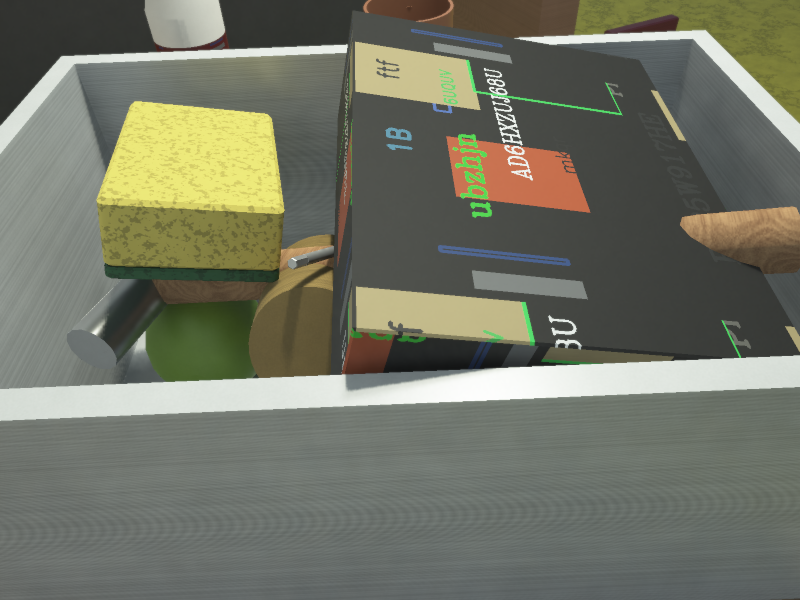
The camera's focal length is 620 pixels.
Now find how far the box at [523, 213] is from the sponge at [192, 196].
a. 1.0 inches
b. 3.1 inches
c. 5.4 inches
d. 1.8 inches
c.
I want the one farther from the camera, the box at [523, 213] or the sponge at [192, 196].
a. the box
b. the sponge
b.
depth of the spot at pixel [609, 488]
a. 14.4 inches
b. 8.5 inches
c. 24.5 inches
b.
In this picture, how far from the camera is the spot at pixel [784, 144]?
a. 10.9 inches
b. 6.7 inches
a.
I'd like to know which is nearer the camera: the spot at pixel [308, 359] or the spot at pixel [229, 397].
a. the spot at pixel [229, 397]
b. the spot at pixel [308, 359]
a.
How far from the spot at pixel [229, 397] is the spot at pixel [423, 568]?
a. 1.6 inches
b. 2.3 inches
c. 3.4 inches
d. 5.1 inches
d.
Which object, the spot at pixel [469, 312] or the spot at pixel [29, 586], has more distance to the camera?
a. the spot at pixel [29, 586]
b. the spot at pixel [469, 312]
a.
